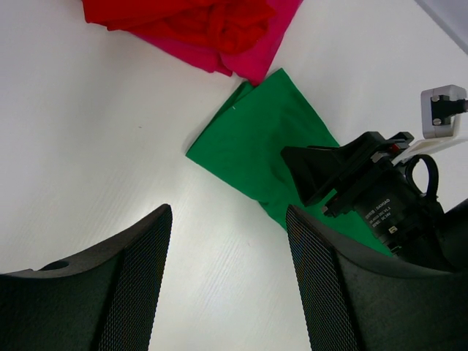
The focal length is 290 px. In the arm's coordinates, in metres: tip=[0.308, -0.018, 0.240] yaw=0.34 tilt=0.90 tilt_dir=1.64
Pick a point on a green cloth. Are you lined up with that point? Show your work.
Green cloth: pixel (268, 117)
Spot straight below the gripper: (173, 187)
Gap right in the picture ≈ 0.126 m
Gap up in the picture ≈ 0.093 m
Picture right, in the arm's axes = (cos(yaw), sin(yaw)) = (cos(0.34), sin(0.34)) = (0.943, 0.333)
Picture up, in the arm's axes = (-sin(yaw), cos(yaw)) = (-0.333, 0.943)
Move = gap right × picture right + gap up × picture up = 0.126 × (0.943, 0.333) + 0.093 × (-0.333, 0.943) = (0.088, 0.130) m
Target = tip + move = (0.308, -0.018) + (0.088, 0.130) = (0.396, 0.112) m
Distance to move = √(0.088² + 0.130²) = 0.157 m
Lined up (within 0.02 m)? 0.157 ≥ 0.02, so no
